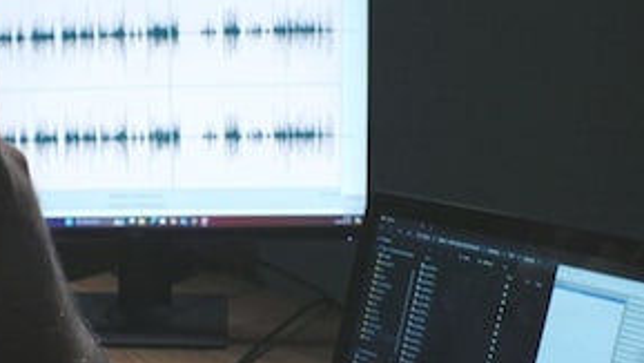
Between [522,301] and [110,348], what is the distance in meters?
0.55

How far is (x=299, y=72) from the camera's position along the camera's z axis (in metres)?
1.08

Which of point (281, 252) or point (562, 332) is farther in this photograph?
point (281, 252)

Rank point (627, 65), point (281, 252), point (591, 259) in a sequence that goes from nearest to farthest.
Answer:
1. point (591, 259)
2. point (627, 65)
3. point (281, 252)

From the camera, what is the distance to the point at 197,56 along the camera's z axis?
1090mm

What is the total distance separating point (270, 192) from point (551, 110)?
33 cm

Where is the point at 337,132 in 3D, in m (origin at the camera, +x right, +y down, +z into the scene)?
(0.02, -0.06, 1.08)

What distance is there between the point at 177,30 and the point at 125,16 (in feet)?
0.22

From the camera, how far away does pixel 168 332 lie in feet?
3.67

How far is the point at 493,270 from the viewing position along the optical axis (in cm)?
80

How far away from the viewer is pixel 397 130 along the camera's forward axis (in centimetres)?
116

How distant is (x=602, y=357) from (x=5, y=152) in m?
0.50

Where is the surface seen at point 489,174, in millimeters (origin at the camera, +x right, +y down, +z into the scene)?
(193, -6, 1078)

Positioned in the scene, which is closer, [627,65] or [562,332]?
[562,332]

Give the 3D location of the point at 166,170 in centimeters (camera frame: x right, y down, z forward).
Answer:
(-20, -1, 110)

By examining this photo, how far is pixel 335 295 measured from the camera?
1265mm

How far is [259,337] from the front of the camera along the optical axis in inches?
44.9

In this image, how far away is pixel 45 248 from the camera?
522mm

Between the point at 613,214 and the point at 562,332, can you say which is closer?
the point at 562,332

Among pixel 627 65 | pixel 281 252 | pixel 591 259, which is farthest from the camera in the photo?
pixel 281 252

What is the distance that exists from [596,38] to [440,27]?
0.63ft

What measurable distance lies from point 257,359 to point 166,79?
1.21 ft

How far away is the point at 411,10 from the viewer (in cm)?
113
